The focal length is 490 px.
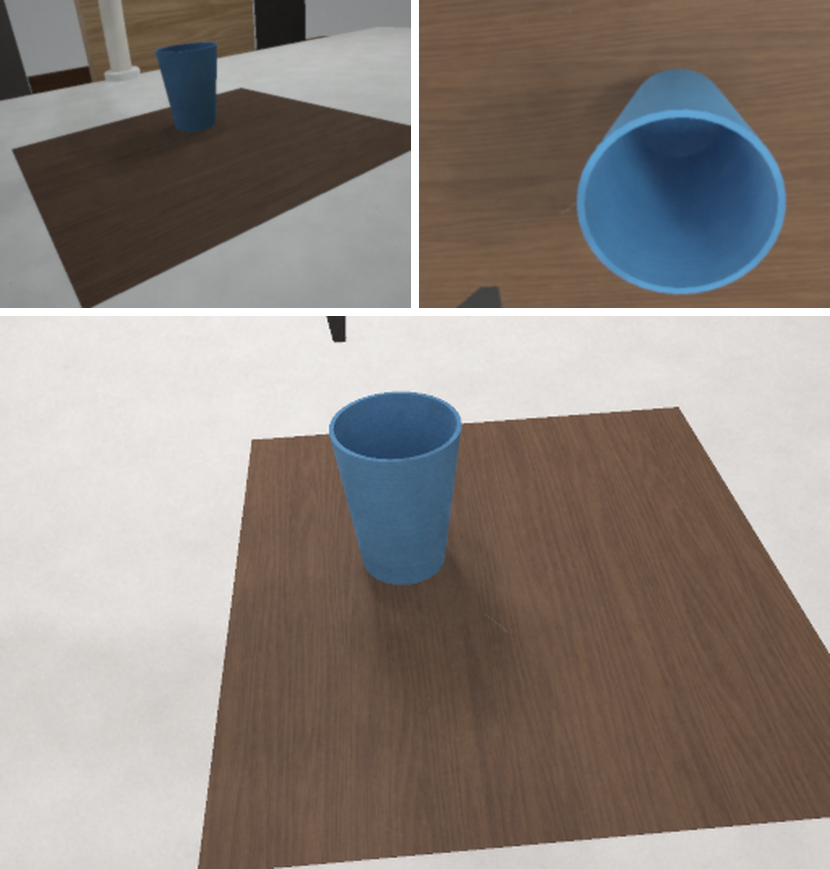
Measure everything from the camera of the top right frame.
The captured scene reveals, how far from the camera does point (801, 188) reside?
0.315 metres

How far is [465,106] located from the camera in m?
0.313

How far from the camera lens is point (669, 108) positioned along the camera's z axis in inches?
7.44

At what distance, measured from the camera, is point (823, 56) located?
0.278 meters

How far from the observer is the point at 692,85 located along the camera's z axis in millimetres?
238

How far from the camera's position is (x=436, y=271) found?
1.201 feet

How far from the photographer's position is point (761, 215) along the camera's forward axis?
0.216 metres

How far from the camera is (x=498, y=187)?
334mm
